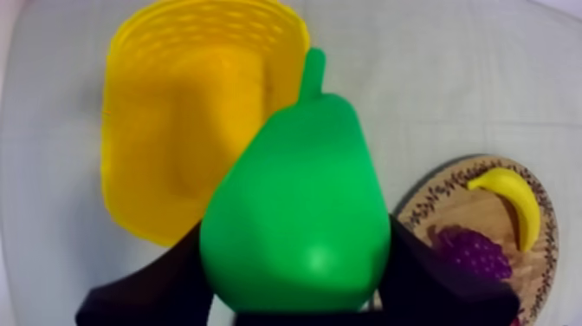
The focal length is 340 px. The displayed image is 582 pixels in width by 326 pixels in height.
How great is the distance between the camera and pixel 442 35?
0.413 metres

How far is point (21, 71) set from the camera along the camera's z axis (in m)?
0.372

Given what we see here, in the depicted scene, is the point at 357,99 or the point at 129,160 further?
the point at 357,99

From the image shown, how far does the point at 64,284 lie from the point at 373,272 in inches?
18.06

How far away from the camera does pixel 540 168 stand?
16.20 inches

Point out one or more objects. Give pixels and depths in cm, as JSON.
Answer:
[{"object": "glossy green plastic toy pear", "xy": [299, 199], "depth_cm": 9.7}]

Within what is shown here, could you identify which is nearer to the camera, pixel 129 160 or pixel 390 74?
pixel 129 160

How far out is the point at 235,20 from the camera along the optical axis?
318 millimetres

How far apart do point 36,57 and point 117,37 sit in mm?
249

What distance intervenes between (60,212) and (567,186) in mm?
777

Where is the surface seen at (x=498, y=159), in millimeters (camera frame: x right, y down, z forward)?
(280, -7, 389)

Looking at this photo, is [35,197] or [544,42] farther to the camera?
[544,42]

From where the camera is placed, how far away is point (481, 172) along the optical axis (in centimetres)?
38.6

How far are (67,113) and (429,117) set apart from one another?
483 mm

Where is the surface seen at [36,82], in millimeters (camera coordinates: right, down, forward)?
(-372, -121, 374)

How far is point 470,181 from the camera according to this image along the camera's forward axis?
383 mm

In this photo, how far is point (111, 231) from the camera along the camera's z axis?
0.378 metres

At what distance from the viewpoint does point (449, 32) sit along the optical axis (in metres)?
0.413
